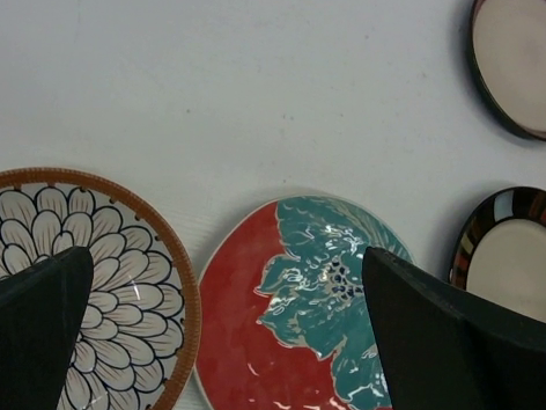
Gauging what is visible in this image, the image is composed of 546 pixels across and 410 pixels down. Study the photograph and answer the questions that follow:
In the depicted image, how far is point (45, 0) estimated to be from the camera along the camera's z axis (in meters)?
0.336

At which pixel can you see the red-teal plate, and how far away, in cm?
(299, 328), 36.9 cm

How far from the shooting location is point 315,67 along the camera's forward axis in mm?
425

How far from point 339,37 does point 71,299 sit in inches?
15.22

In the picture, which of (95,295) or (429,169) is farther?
(429,169)

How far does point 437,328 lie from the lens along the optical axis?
0.314 ft

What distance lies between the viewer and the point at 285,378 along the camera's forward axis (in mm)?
354

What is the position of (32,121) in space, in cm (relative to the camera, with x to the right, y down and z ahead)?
(-17.6, -6.1, 31.8)

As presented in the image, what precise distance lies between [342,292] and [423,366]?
0.956 ft

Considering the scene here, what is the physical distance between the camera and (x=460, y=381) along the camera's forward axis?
3.40 inches

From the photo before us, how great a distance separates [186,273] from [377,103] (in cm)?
25.3

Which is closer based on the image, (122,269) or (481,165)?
(122,269)

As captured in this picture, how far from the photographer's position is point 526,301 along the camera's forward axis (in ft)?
1.567

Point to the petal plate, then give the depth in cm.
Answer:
(9, 222), 28.7 cm

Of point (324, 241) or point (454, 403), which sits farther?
point (324, 241)

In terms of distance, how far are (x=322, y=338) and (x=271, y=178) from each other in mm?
140

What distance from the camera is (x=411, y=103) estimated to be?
46.3cm

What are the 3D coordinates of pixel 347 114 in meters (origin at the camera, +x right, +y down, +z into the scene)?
(0.069, -0.085, 0.431)

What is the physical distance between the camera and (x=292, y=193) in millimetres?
394
